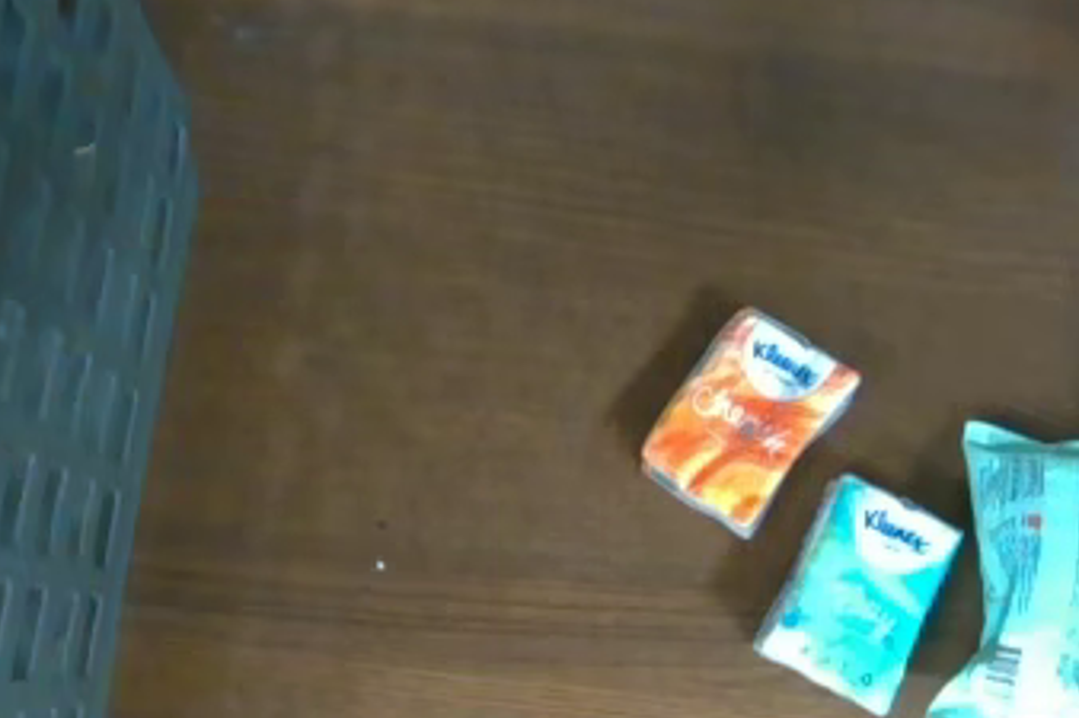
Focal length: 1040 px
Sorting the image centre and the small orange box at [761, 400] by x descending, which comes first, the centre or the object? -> the object
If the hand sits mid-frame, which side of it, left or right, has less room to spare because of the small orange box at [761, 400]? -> right
